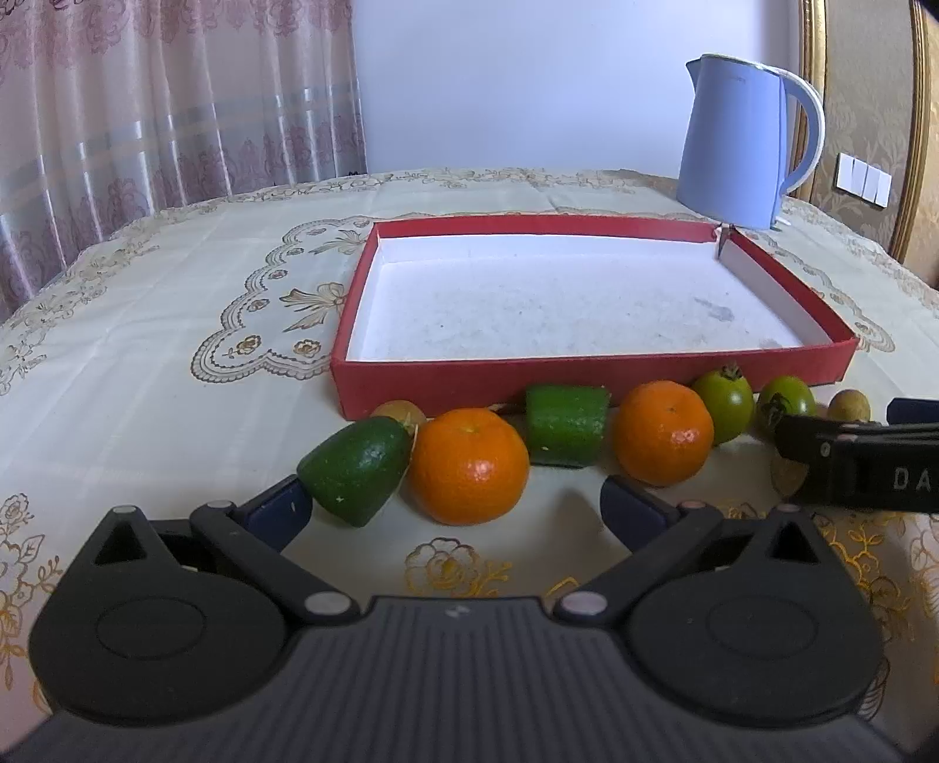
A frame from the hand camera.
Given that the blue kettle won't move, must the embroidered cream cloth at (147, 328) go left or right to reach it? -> right
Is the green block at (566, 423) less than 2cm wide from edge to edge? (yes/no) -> no
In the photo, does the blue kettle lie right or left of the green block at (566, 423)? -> right
